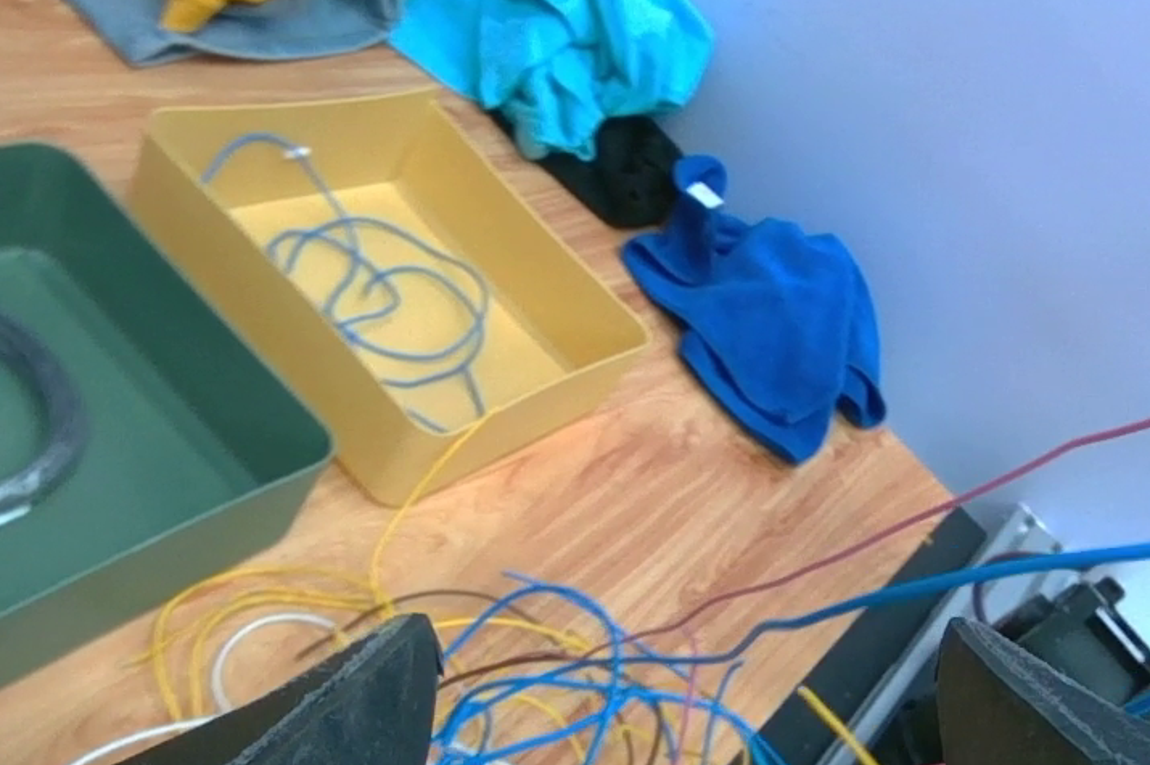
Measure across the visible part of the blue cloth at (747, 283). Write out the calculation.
Physical size ≈ 21.2 cm
Opposite edges: (678, 200), (867, 427)
Apparent size = √((867 - 678)² + (427 - 200)²) = 295 px
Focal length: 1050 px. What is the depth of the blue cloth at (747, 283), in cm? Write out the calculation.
Distance from the camera = focal length · physical size / apparent size = 1050 · 21.2 / 295 = 75.5 cm
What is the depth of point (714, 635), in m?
0.557
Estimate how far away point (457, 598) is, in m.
0.476
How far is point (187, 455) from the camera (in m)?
0.442
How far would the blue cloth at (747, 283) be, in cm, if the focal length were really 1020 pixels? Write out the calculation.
Distance from the camera = focal length · physical size / apparent size = 1020 · 21.2 / 295 = 73.3 cm
